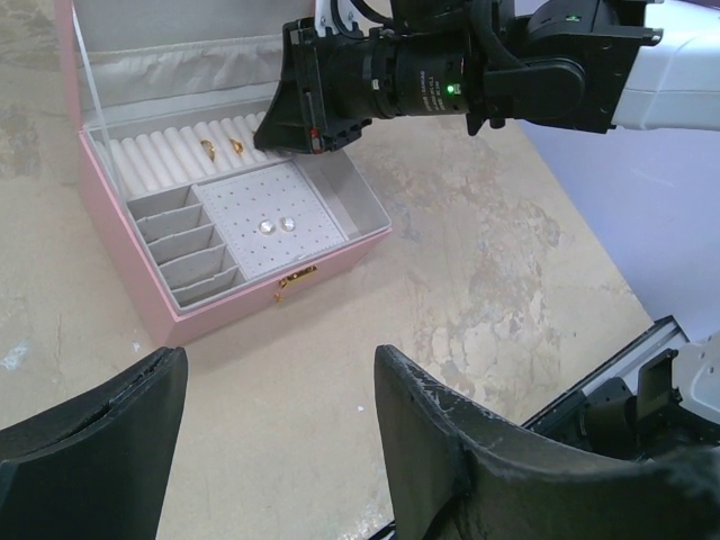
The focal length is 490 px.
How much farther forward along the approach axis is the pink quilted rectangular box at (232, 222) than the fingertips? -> 21.8 centimeters
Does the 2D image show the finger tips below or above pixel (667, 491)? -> above
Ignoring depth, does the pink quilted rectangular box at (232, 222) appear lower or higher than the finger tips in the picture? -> higher
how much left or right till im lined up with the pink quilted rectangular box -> left by 5.1 centimeters
